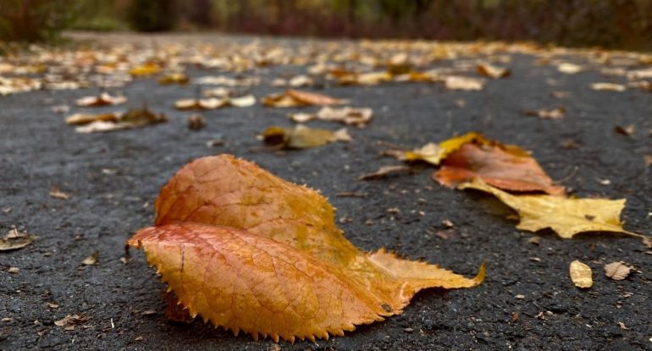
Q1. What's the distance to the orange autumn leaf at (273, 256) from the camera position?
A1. About 7.2 in.

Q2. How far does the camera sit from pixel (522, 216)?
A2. The camera is 9.5 in from pixel (522, 216).

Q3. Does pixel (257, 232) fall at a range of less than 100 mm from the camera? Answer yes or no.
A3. no

